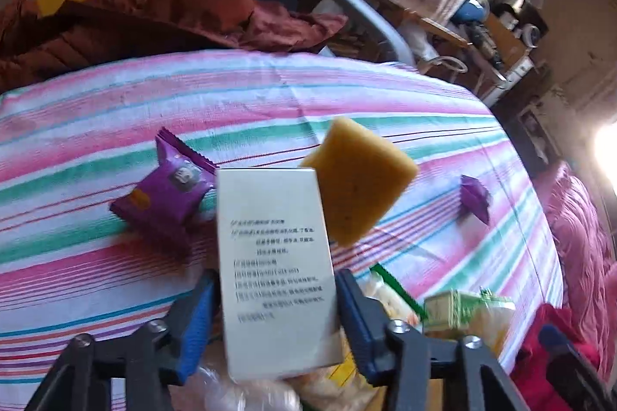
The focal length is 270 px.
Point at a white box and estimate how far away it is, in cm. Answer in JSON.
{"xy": [276, 269], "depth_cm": 10.9}
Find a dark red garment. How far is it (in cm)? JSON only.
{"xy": [177, 8], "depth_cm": 24.9}
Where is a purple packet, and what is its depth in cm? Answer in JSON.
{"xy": [163, 203], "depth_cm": 13.2}
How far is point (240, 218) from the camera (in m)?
0.115
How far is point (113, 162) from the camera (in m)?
0.157
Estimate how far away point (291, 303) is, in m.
0.104
